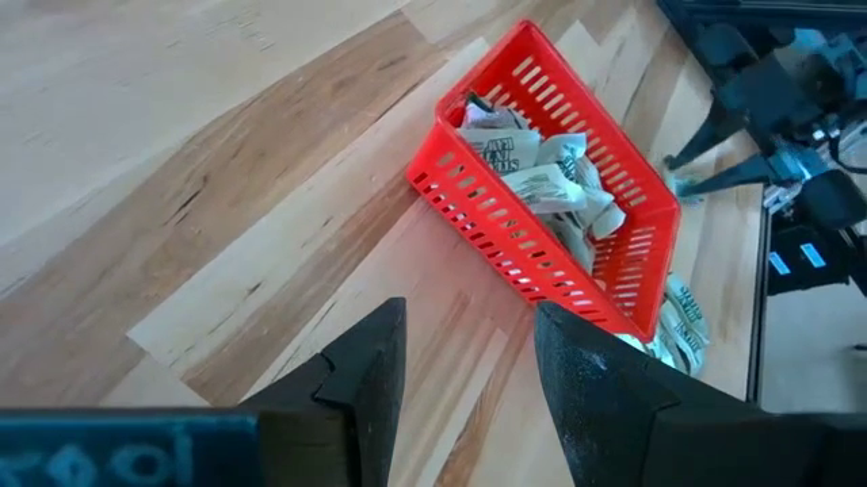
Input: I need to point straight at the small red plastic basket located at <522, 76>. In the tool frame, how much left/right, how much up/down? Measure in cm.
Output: It's 4.0 cm to the right and 6.2 cm up in the gripper's frame.
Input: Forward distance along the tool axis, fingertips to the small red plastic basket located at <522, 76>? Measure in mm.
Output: 181 mm.
